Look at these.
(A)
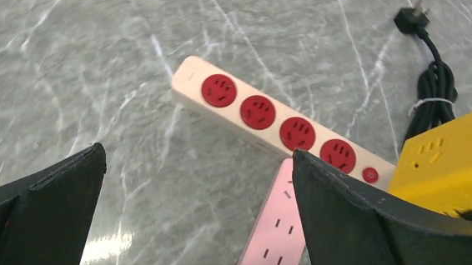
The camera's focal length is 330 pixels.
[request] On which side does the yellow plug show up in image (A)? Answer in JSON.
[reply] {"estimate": "right"}
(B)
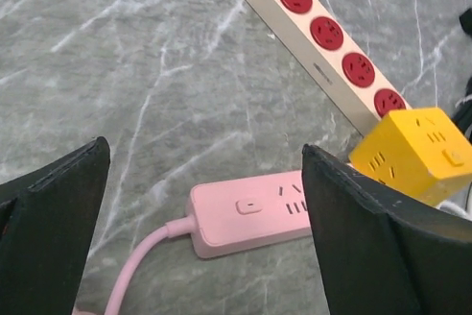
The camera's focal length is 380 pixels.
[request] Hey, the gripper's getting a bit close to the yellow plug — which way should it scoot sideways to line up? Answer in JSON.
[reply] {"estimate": "right"}
